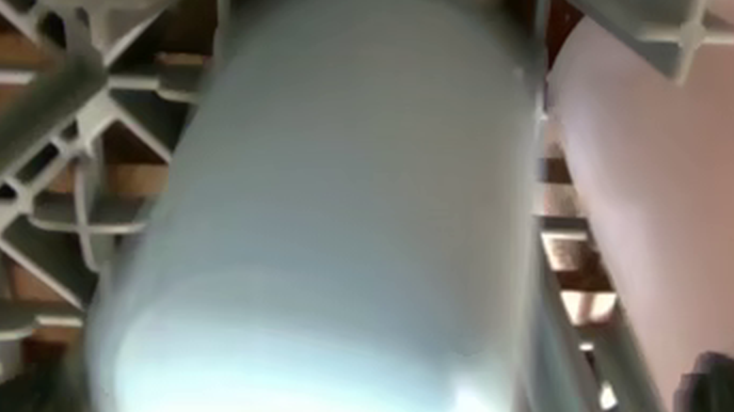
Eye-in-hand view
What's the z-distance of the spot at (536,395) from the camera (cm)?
14.2 centimetres

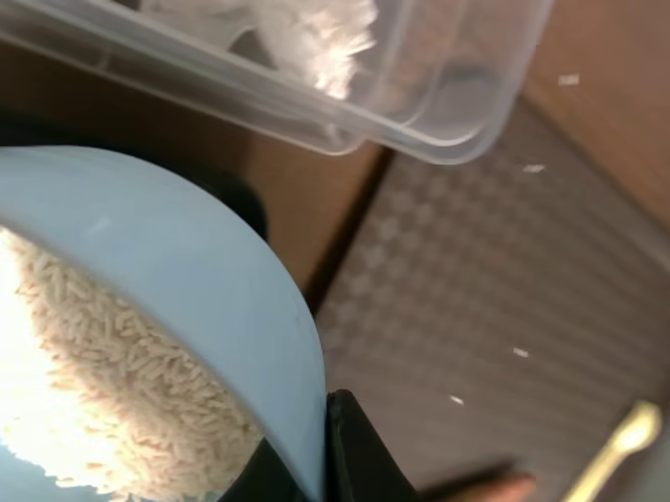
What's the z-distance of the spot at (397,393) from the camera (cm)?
30.2 centimetres

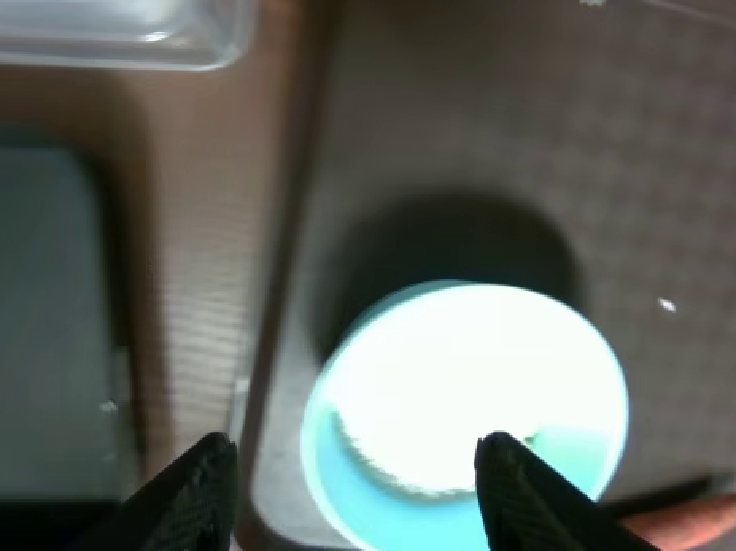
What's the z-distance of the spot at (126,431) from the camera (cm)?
22.6 centimetres

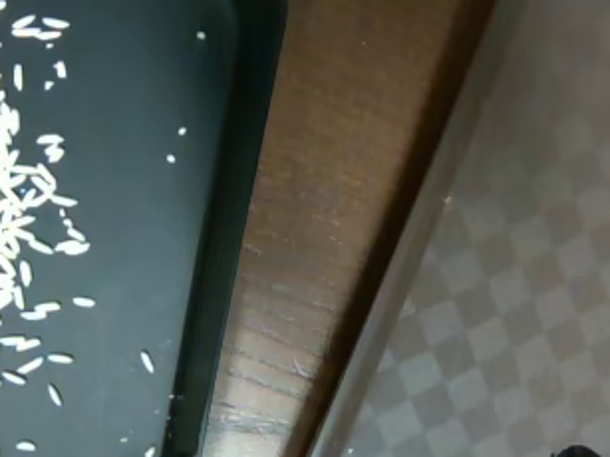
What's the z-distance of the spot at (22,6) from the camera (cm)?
17.8 centimetres

